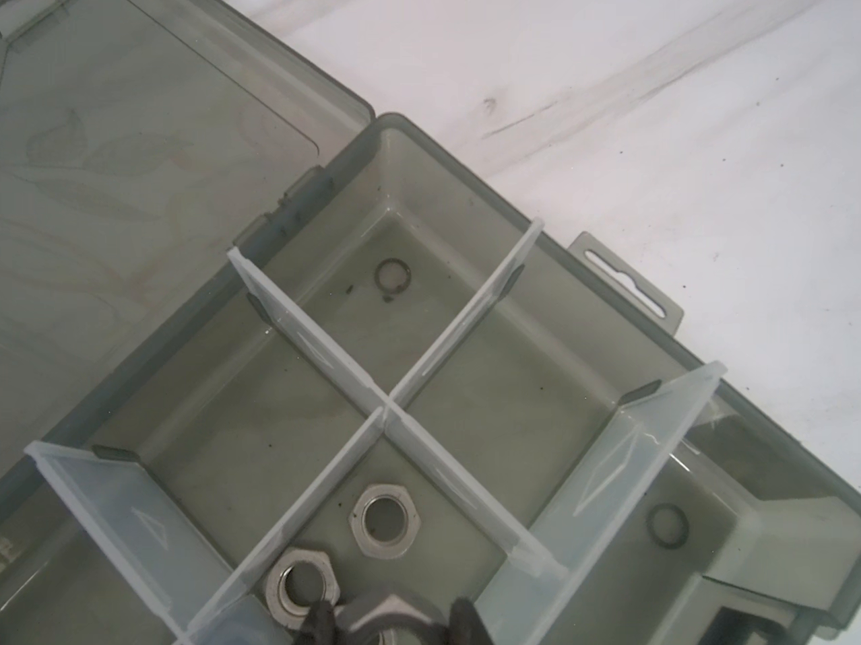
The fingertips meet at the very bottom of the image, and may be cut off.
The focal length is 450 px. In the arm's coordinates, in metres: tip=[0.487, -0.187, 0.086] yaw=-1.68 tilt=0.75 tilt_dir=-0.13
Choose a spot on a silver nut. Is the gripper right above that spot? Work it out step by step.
Silver nut: pixel (375, 547)
Where the gripper would land: (390, 631)
Gap right in the picture ≈ -0.004 m
Gap up in the picture ≈ 0.010 m
Picture right, in the arm's axes = (cos(yaw), sin(yaw)) = (cos(-1.68), sin(-1.68)) = (-0.109, -0.994)
Picture up, in the arm's axes = (-sin(yaw), cos(yaw)) = (0.994, -0.109)
Move = gap right × picture right + gap up × picture up = -0.004 × (-0.109, -0.994) + 0.010 × (0.994, -0.109) = (0.010, 0.003) m
New position = tip + move = (0.487, -0.187) + (0.010, 0.003) = (0.497, -0.184) m
Distance to move = √(0.010² + 0.003²) = 0.010 m
Lined up (within 0.02 m)? 0.010 < 0.02, so yes
